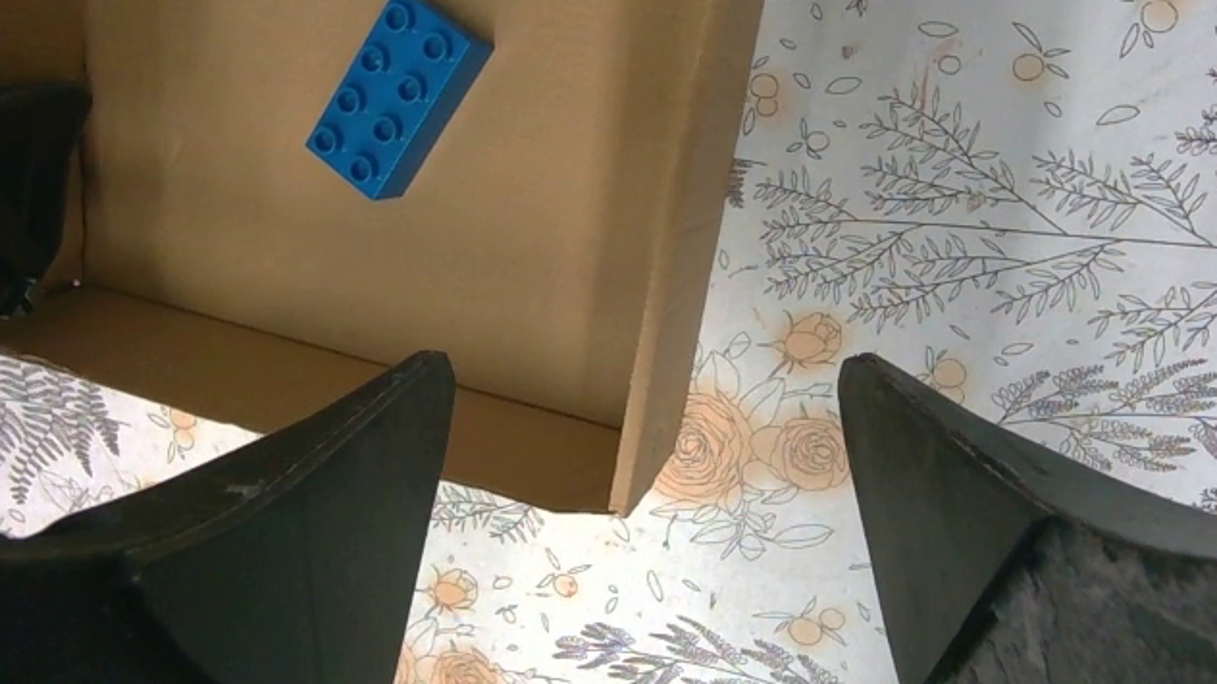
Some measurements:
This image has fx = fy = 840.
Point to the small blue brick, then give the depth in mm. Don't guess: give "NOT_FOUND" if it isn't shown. (397, 89), 272 millimeters
